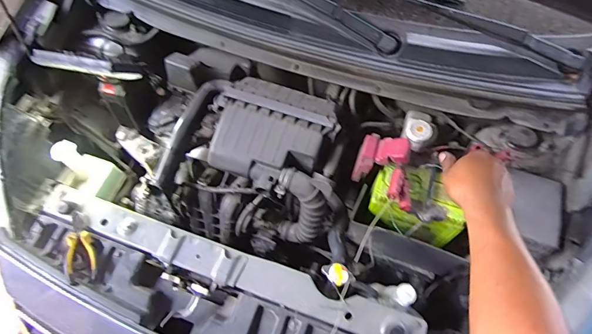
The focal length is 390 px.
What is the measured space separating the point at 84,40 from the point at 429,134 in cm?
95.8

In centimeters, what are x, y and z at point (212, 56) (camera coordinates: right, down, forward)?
(-21.8, -28.9, 101.5)

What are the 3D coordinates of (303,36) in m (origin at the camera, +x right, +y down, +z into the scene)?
(0.016, -0.292, 0.864)

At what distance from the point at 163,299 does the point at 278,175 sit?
0.35m

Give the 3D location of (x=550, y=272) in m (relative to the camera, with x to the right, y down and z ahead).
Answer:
(0.516, 0.214, 0.783)

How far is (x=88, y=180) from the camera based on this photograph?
1.05 m

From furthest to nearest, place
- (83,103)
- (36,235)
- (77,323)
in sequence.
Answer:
(83,103) → (36,235) → (77,323)

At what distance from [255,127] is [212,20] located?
309mm

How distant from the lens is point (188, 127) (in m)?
0.90

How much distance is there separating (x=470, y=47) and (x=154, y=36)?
826 mm

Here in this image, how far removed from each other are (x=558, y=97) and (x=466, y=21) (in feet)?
0.81

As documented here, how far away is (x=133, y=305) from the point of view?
2.524 feet

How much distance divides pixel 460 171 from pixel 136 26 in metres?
0.97

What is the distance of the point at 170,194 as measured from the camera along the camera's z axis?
3.049 ft

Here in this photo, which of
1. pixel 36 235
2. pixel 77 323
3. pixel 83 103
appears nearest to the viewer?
pixel 77 323

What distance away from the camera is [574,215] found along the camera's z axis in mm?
820

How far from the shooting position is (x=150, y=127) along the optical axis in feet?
3.40

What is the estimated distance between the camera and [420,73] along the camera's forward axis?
2.751 ft

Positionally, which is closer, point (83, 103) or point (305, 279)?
point (305, 279)

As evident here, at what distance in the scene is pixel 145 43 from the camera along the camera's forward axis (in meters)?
1.10

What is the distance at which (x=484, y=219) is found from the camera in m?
0.48

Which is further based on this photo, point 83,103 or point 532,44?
point 83,103
